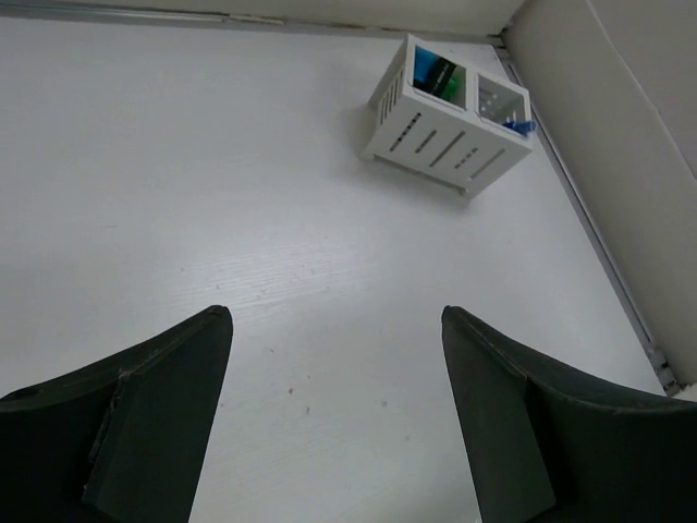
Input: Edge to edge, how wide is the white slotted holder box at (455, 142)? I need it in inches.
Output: 5.9 inches.
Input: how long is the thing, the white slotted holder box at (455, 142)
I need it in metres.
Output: 0.227 metres.
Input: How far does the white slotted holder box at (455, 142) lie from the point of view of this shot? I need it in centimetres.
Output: 53.9 centimetres.
